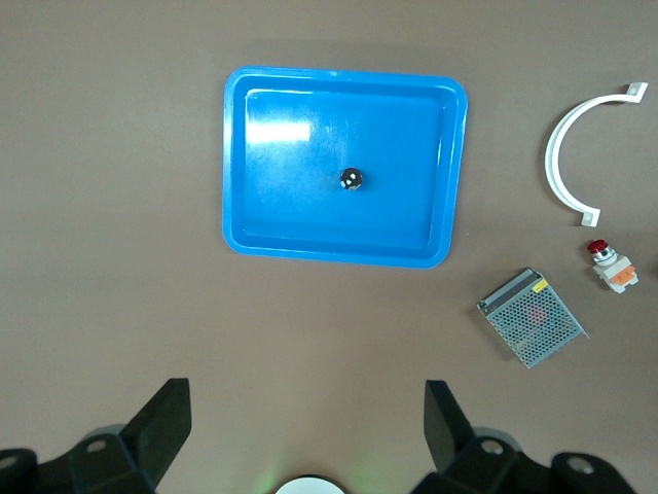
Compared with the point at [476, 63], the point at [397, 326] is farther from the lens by 9 cm.
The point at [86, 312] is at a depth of 66 cm.
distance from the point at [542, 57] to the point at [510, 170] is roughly 16 cm
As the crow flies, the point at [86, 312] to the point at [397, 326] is 52 cm.
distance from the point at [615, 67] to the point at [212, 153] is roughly 58 cm
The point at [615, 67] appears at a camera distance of 54 cm.
